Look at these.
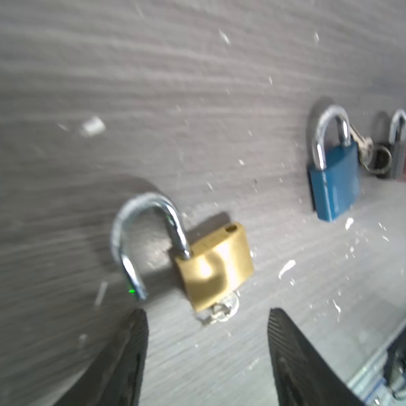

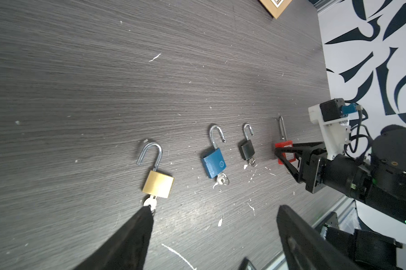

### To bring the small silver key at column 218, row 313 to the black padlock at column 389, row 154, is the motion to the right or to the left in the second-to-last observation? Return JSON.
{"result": "right"}

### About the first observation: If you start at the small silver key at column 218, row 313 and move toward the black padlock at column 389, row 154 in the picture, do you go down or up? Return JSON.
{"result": "up"}

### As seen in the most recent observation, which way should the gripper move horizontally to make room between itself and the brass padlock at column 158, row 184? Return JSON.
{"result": "right"}

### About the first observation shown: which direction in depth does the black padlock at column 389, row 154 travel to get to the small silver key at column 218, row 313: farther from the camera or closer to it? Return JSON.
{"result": "closer"}

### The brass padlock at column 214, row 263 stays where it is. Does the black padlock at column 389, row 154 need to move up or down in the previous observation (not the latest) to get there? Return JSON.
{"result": "down"}

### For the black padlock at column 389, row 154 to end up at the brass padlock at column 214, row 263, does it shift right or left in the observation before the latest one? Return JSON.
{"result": "left"}

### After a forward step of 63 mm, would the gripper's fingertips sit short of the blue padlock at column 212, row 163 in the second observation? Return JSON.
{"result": true}

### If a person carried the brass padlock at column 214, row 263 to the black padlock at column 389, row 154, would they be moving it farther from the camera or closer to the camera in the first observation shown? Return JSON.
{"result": "farther"}

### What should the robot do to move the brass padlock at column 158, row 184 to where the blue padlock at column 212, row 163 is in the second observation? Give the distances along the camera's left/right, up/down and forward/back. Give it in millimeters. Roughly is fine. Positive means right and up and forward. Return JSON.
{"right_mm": 73, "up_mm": 16, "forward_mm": 46}

